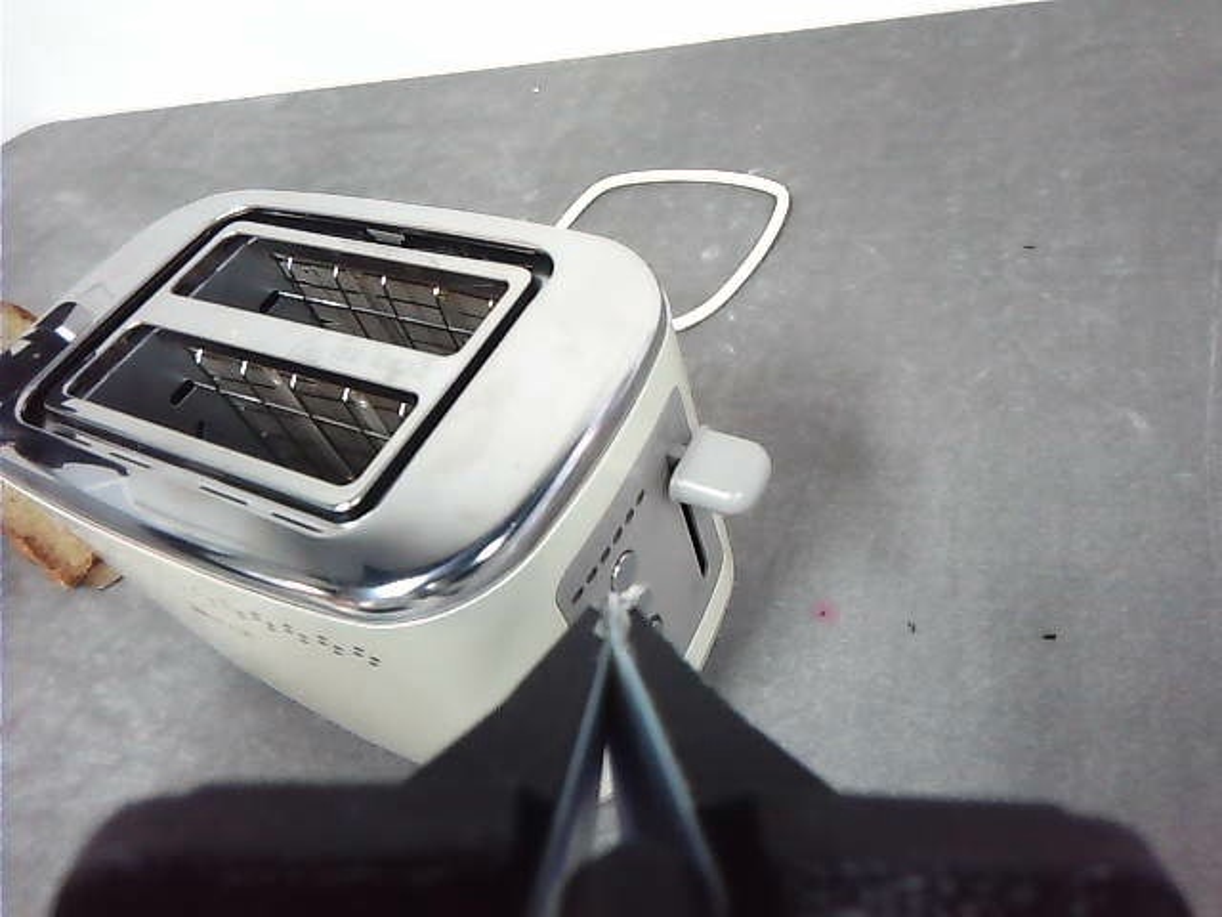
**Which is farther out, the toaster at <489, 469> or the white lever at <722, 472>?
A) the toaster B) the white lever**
B

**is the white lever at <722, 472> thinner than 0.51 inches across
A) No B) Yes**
A

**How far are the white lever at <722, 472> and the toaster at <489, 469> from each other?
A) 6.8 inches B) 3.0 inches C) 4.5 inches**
B

